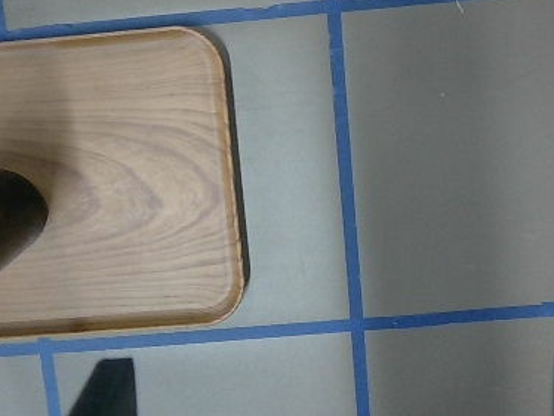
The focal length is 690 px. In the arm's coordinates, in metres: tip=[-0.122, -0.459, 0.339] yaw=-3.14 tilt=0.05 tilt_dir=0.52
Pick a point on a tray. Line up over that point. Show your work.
Tray: at (151, 110)
Where the gripper would land: (324, 143)
Error right in the image ~ -0.127 m
Error up in the image ~ 0.025 m
Image right, in the arm's axes = (cos(yaw), sin(yaw)) = (cos(-3.14), sin(-3.14)) = (-1.000, -0.002)
Image up, in the arm's axes = (-sin(yaw), cos(yaw)) = (0.002, -1.000)
Move = error right * image right + error up * image up = -0.127 * (-1.000, -0.002) + 0.025 * (0.002, -1.000) = (0.127, -0.025) m
New position = tip + move = (-0.122, -0.459) + (0.127, -0.025) = (0.005, -0.484) m
Length of the move = sqrt(0.127**2 + (-0.025)**2) = 0.129 m
Lined up before the move (within 0.02 m)? 0.129 >= 0.02, so no
